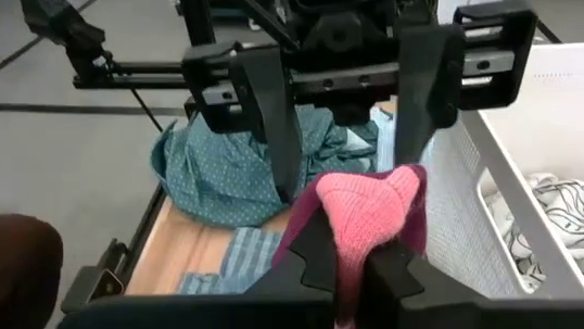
How far is the point at (60, 88) from where the picture was taken, in inches?
Answer:
83.9 inches
Measure the straight-line distance from the point at (60, 88) to the point at (309, 155). I need it in inches.
Answer:
87.5 inches
What depth does the camera see the point at (309, 155) at, in inches?
Answer:
18.1 inches
Order the point at (475, 59) and the point at (167, 68) by distance to the camera: which is closest?
Answer:
the point at (475, 59)
